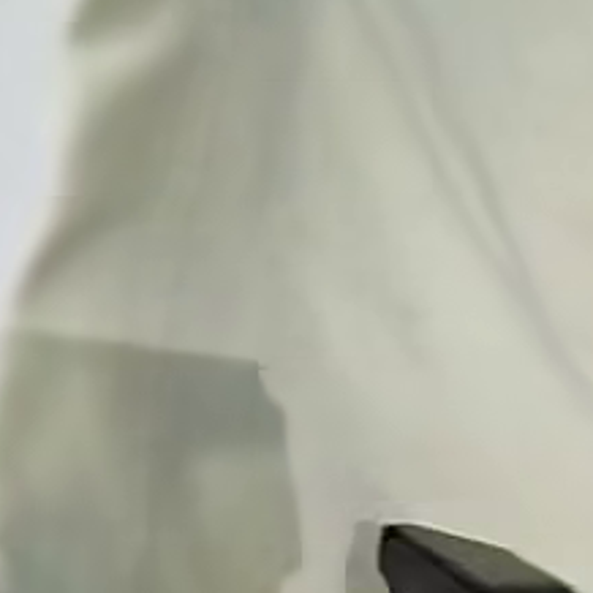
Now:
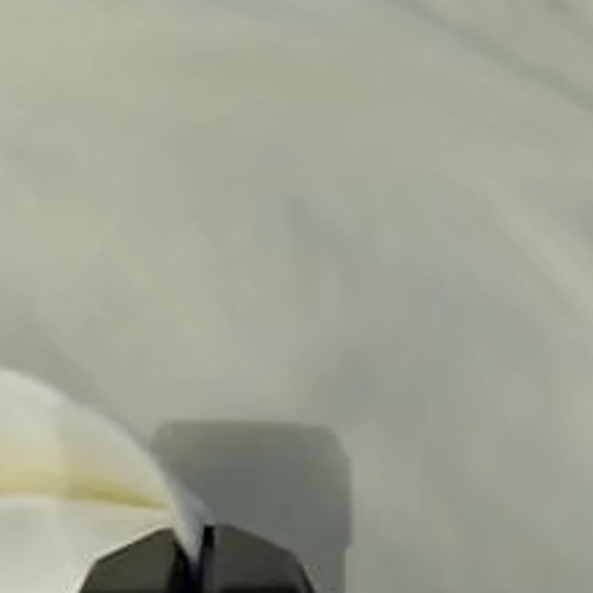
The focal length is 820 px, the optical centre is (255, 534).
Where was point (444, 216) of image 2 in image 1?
out of view
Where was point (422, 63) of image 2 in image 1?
out of view
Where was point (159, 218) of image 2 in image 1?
out of view
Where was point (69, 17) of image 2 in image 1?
out of view
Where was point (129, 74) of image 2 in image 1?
out of view
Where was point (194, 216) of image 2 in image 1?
out of view
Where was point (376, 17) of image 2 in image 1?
out of view
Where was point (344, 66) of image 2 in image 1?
out of view
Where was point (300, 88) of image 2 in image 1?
out of view
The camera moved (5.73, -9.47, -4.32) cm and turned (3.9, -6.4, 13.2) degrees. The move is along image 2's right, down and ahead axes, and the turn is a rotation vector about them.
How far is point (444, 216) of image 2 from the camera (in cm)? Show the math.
In image 1: out of view, so can't triangulate
Depth ≈ 20.9 cm
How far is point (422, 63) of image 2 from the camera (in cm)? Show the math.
In image 1: out of view, so can't triangulate
Depth ≈ 21.8 cm
